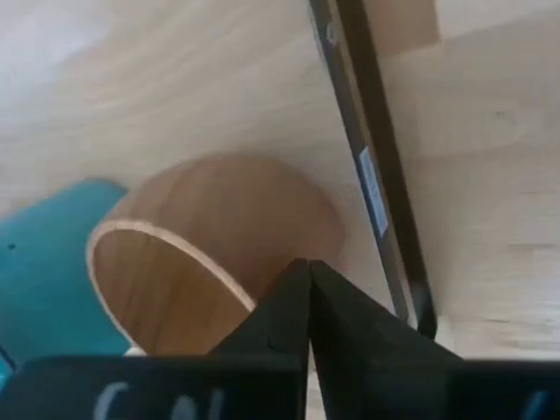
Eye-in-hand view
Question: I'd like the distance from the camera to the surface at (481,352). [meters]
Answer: 0.211 meters

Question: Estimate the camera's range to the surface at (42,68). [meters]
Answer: 0.262 meters

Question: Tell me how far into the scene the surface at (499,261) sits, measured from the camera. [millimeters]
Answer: 179 millimeters

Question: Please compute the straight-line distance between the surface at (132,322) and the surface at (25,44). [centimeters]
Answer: 21.7 centimeters

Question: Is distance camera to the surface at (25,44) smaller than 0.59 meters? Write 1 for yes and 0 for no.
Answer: 1

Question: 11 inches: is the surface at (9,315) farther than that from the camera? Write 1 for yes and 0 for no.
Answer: 0

